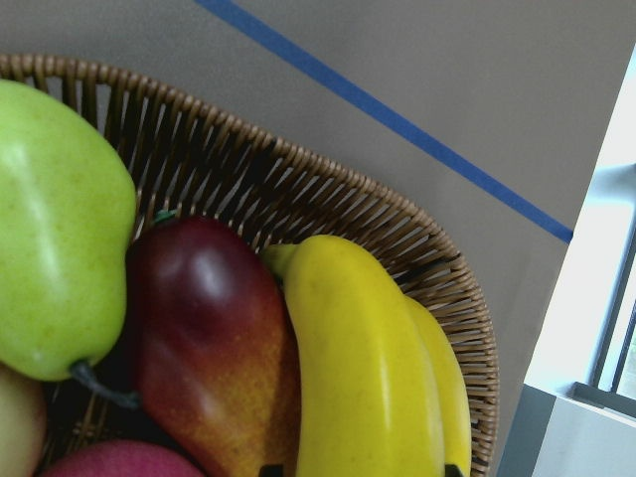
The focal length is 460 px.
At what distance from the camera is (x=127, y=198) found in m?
0.148

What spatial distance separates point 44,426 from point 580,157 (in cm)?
34.2

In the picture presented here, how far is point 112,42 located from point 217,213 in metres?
0.084

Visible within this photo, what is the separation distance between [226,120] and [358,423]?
0.115m

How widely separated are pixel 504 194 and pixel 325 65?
0.141 metres

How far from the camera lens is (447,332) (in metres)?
0.233

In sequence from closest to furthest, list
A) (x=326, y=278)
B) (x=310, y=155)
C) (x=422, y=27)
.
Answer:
1. (x=326, y=278)
2. (x=310, y=155)
3. (x=422, y=27)

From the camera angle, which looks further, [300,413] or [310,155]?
[310,155]

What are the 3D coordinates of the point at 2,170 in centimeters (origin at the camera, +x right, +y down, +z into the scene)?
(-8.4, -1.8, 12.2)

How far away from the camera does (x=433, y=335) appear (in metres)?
0.177

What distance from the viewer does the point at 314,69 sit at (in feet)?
0.765

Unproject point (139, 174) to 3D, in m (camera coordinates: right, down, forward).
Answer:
(-0.075, -0.026, 0.192)

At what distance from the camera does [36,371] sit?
12.6cm

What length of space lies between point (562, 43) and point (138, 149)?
0.282 meters

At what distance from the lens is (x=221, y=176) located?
194 mm

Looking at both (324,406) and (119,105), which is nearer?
(324,406)

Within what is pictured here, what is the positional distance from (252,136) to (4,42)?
0.104 meters

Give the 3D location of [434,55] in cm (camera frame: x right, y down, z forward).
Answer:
(6.7, -10.4, 26.3)

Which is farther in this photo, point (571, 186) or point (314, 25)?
point (571, 186)

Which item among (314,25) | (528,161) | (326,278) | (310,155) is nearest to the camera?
(326,278)

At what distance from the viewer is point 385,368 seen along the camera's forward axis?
5.11 inches

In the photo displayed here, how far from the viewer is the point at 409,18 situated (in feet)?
0.835

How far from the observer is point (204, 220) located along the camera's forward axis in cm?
16.9
